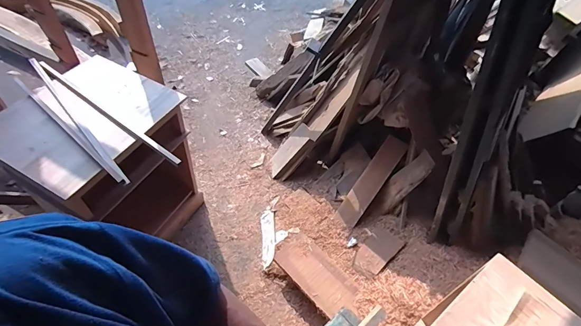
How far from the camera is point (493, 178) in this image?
121.6 centimetres

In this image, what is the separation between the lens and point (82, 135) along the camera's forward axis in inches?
42.85

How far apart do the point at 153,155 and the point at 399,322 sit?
1140 millimetres

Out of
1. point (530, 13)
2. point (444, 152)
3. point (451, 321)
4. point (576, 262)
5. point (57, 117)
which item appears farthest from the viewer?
point (444, 152)

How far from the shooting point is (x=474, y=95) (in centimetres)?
97.9

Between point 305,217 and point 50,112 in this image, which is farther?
point 305,217

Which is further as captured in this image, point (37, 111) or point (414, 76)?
point (414, 76)

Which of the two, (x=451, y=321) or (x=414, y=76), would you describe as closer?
(x=451, y=321)

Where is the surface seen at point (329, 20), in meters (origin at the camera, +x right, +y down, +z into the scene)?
(0.317, -1.147, 2.688)

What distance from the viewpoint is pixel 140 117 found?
46.07 inches

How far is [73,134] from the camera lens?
1082 mm

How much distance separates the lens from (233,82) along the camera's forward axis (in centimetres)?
263.6

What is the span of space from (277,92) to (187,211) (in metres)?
1.024

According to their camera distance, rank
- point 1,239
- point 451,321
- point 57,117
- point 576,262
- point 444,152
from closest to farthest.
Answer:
point 1,239
point 451,321
point 57,117
point 576,262
point 444,152

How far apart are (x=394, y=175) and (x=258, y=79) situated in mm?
1386

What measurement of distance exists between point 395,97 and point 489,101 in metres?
0.633

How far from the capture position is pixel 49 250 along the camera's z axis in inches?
8.46

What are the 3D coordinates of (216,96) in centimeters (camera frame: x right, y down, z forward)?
(-56.0, -50.0, 251.6)

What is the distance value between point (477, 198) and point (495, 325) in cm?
82.7

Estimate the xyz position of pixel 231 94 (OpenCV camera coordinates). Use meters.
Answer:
(-0.446, -0.518, 2.523)

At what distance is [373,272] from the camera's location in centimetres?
154.3

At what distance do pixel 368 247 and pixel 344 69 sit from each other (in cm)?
89.9

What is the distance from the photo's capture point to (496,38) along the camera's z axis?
0.842 metres
